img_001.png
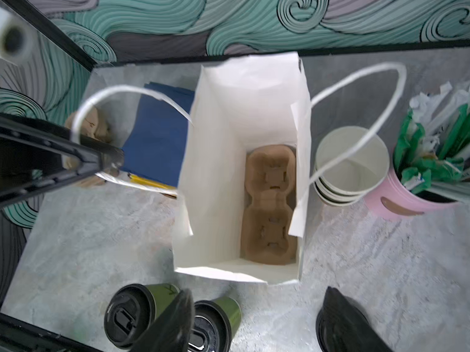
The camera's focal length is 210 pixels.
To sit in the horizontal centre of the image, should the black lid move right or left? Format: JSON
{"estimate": "right"}
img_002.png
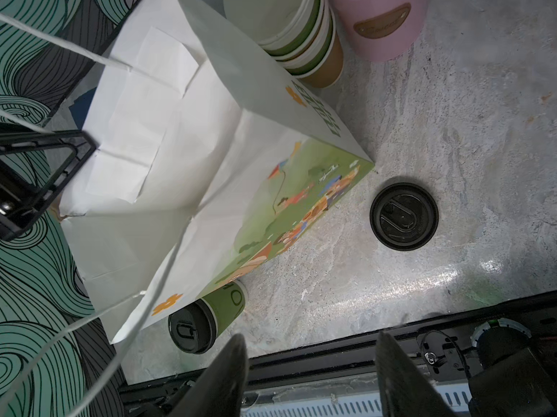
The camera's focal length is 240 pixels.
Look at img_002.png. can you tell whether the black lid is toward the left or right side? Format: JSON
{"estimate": "right"}
